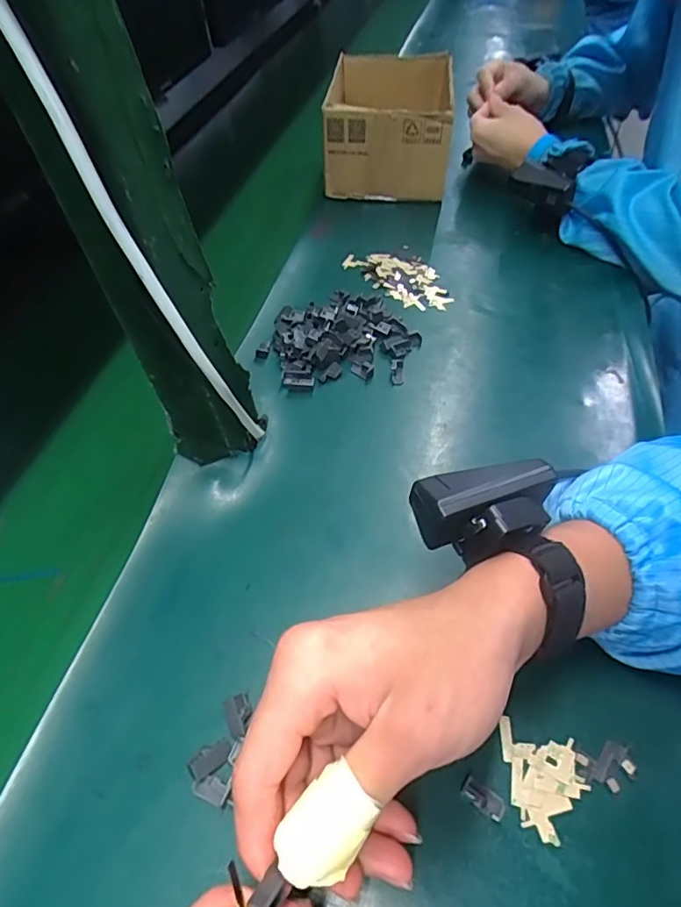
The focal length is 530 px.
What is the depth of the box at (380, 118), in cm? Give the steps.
Edges: (388, 55), (388, 201)
Actual span ≈ 19.6 cm
Span in pixels = 201 − 55 = 146 px
Depth = focal length × actual span ÷ span in pixels = 530 × 19.6 ÷ 146 = 71.2 cm
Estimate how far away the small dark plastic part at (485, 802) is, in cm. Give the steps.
Edges: (463, 783), (503, 816)
Actual span ≈ 2.6 cm
Span in pixels = √((503 − 463)² + (816 − 783)²) = 52 px
Depth = focal length × actual span ÷ span in pixels = 530 × 2.6 ÷ 52 = 26.5 cm
